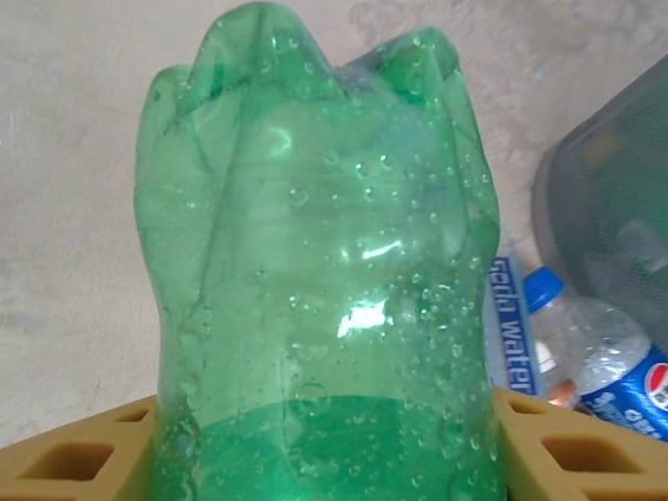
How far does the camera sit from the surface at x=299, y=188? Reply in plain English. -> About 7.2 cm.
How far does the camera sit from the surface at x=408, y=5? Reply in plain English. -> About 38.4 cm.
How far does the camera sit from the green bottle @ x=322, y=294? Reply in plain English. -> About 6.8 cm.
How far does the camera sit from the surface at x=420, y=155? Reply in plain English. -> About 7.6 cm.
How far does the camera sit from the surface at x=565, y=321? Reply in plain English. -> About 28.5 cm.
